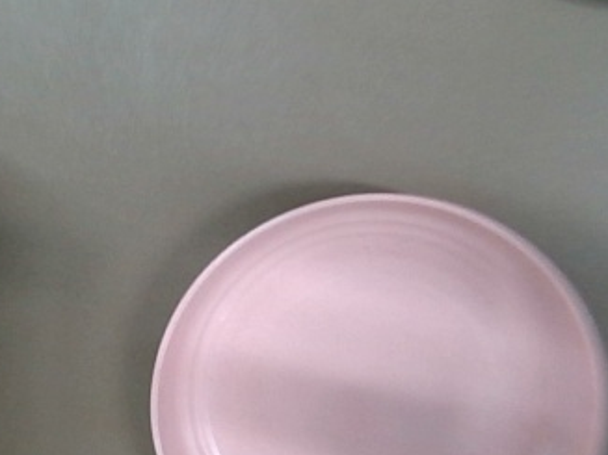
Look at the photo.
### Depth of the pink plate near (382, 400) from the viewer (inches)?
about 13.2 inches

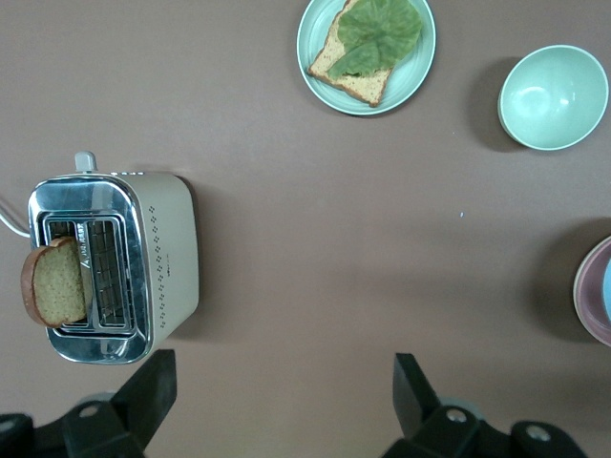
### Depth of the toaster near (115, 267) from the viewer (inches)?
about 19.5 inches

